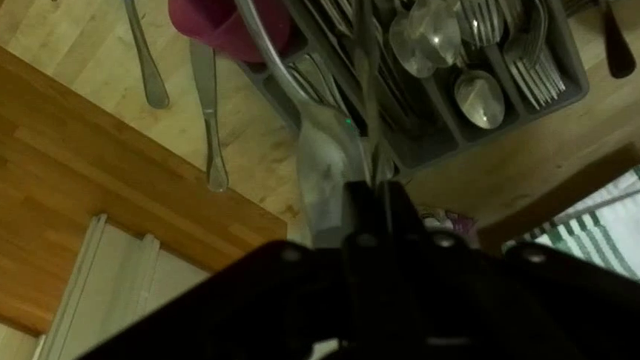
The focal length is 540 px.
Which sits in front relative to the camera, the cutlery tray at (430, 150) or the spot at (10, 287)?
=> The cutlery tray at (430, 150)
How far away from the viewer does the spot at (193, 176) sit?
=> Roughly 183.6 cm
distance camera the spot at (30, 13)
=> Roughly 48.4 cm
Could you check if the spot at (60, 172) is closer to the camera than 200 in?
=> Yes
